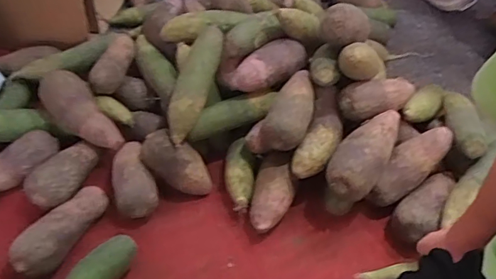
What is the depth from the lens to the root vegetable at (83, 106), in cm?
81.3
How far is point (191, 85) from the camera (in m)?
0.75
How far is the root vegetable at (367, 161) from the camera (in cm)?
74.9
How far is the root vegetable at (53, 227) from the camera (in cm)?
70.8
